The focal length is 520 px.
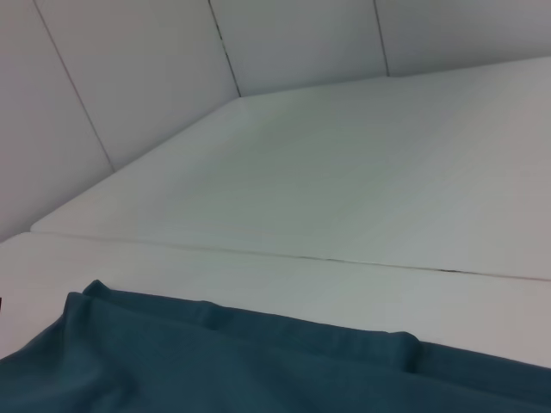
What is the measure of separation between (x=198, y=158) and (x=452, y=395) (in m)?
0.689

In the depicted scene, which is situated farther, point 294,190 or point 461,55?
point 461,55

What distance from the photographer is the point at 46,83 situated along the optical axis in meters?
0.903

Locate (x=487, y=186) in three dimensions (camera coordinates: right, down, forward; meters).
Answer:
(0.213, -0.023, 0.539)

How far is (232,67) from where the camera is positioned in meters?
1.213

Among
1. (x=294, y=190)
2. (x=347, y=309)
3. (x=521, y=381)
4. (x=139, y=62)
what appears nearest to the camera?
(x=521, y=381)

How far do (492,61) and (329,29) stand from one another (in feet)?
1.025

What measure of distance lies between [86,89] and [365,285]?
0.725 meters

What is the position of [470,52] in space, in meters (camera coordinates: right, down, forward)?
(0.330, -0.272, 0.915)

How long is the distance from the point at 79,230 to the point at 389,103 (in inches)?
21.03

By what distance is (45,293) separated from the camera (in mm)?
621

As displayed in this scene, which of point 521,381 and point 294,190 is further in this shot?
point 294,190

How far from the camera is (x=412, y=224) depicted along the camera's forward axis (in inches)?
20.24

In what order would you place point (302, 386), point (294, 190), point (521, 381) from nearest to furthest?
point (521, 381), point (302, 386), point (294, 190)

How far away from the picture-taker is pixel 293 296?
465 mm

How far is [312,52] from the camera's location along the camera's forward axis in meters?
1.080

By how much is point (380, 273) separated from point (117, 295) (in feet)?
0.922

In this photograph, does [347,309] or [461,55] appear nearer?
[347,309]

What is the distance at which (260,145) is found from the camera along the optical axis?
0.887m

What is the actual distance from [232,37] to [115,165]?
1.294ft

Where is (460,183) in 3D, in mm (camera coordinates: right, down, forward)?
(192, -27, 560)

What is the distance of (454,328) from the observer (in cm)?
37.3

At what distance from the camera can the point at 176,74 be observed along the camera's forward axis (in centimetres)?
111.5
